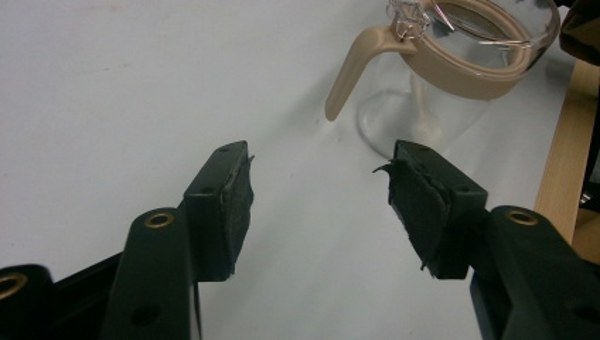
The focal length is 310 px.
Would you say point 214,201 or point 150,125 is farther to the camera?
point 150,125

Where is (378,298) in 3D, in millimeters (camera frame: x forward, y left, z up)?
(186, -47, -77)

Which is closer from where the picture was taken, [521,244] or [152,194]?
[521,244]

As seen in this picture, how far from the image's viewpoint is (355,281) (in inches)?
7.41

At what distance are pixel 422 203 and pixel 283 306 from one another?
118mm

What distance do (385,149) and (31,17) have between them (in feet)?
0.985

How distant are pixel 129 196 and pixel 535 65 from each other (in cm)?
42.6

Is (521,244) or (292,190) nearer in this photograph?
(521,244)

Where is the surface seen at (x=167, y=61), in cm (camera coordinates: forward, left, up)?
(24.7, 10.7, 8.8)

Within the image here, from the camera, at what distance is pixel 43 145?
194 millimetres

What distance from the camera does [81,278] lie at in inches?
2.58

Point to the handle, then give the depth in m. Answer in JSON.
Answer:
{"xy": [350, 75], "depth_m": 0.195}

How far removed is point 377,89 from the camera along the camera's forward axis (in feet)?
0.888

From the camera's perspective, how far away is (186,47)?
0.848ft

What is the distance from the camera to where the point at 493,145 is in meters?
0.270

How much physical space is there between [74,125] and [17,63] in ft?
0.238

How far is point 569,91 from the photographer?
33.3 cm

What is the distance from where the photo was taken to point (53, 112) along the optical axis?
20.6 centimetres
